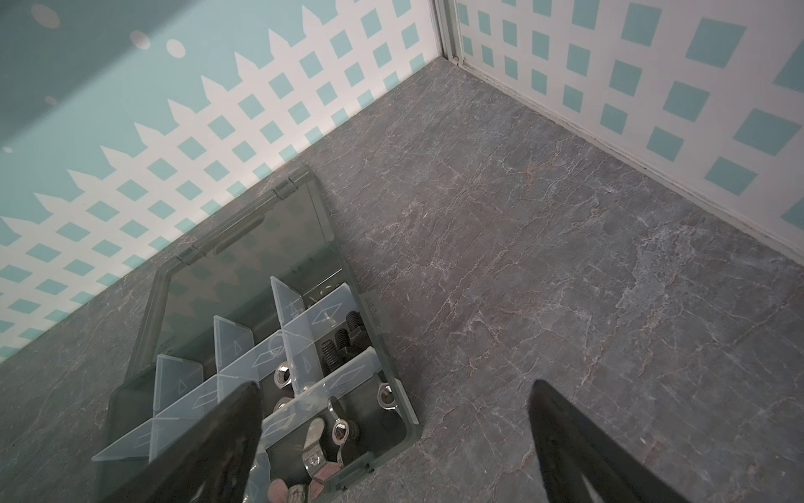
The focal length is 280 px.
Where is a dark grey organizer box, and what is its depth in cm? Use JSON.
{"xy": [274, 239], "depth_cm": 42.0}
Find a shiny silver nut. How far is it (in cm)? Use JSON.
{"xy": [280, 379], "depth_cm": 29.3}
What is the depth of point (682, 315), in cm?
21.5
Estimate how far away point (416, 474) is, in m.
0.22
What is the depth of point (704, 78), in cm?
23.8
